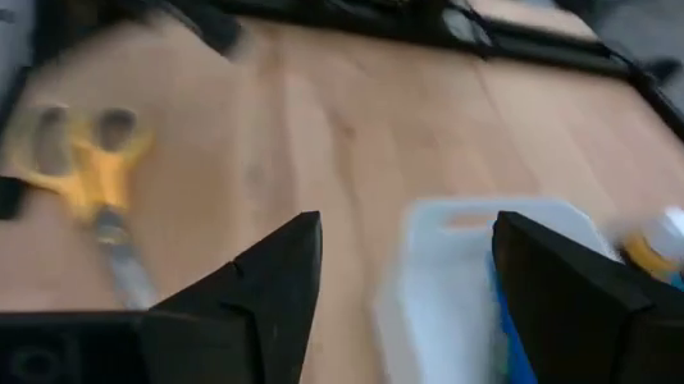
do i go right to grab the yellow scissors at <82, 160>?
No.

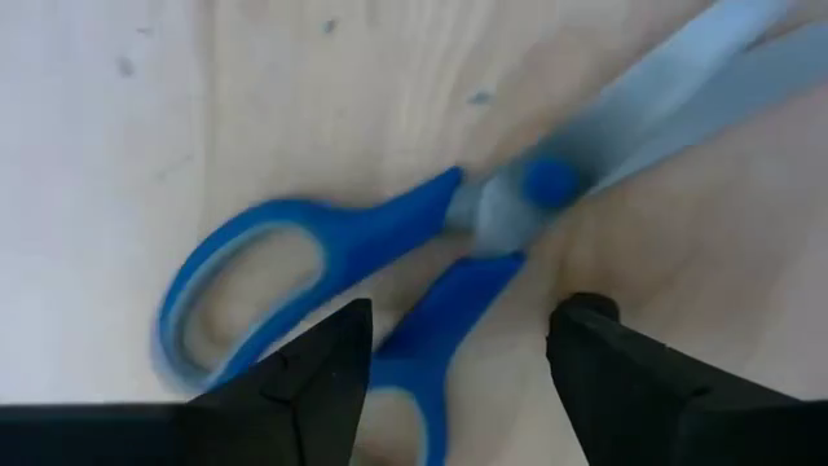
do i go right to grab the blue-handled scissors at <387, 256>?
No.

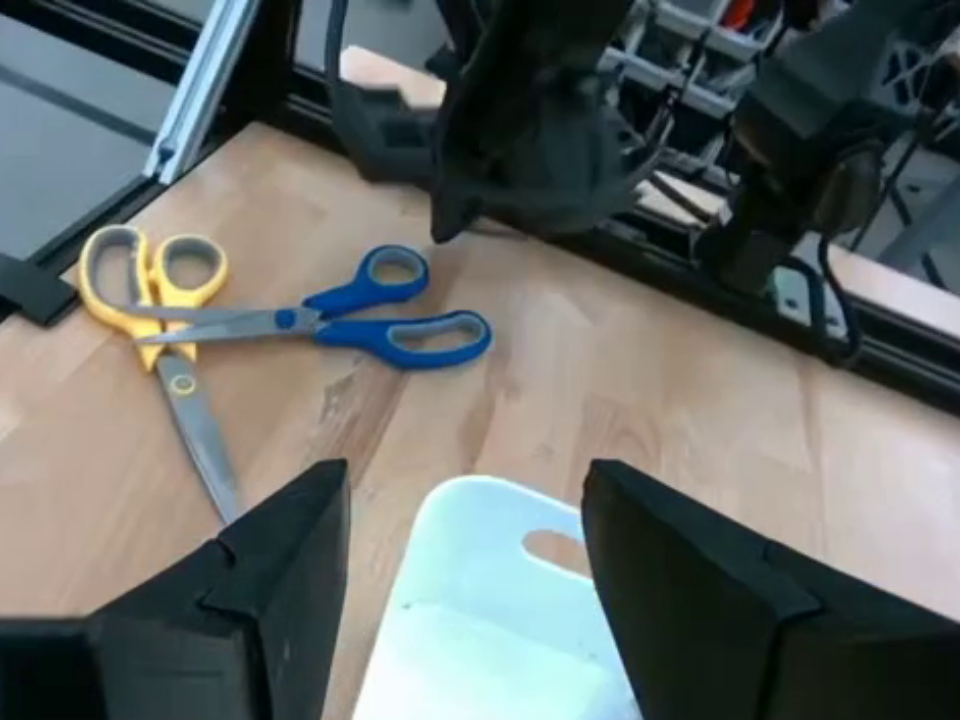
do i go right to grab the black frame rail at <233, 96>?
No.

